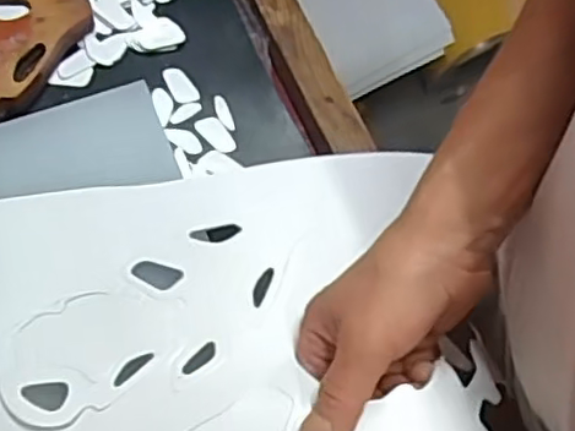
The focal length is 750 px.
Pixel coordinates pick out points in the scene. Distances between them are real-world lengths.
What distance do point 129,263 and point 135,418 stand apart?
11.3cm

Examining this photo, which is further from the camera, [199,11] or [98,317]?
[199,11]

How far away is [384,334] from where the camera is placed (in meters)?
0.380

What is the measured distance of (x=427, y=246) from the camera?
1.265 ft

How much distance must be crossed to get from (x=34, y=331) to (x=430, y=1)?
4.349ft

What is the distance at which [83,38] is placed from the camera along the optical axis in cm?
59.8

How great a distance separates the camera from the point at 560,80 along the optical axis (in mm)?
386

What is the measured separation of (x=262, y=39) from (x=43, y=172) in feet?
0.676

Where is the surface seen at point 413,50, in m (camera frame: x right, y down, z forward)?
(0.235, -0.311, 1.508)

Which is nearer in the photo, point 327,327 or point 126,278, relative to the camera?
point 327,327

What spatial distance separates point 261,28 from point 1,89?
0.208 meters

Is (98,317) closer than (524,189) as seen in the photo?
No

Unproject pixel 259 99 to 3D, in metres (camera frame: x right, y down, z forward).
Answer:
(-0.023, -0.089, 0.592)

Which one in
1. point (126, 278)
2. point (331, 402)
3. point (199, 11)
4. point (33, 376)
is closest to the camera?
point (331, 402)

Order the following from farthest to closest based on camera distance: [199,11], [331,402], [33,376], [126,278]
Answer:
[199,11] > [126,278] > [33,376] > [331,402]

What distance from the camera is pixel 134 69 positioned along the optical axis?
59.0cm

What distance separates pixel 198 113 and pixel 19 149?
0.458ft

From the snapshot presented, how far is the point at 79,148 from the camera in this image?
20.89 inches

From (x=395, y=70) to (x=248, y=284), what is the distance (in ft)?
3.579

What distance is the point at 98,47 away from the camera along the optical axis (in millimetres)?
600

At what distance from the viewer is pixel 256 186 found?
52.0 cm

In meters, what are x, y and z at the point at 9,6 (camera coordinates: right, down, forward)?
(-0.219, -0.165, 0.584)

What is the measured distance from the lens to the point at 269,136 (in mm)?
578
